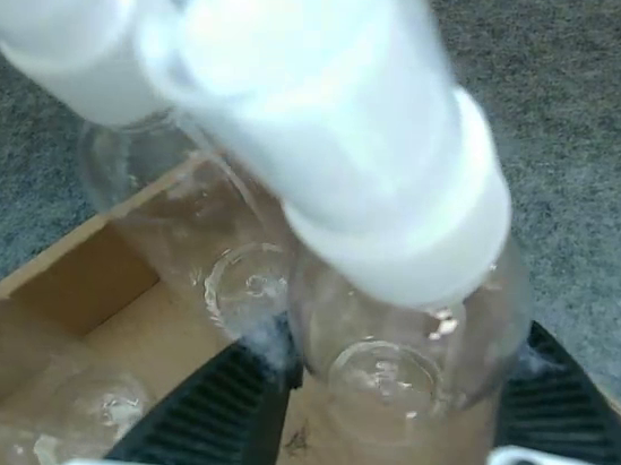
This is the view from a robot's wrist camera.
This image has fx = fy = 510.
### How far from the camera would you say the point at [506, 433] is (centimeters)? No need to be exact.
About 9 cm

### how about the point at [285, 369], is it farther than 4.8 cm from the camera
Yep

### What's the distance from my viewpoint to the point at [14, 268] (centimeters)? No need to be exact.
About 20 cm

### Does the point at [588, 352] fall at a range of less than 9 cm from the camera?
Nope

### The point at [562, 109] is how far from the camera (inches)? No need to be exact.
About 8 in

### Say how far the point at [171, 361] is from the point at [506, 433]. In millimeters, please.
About 120 mm

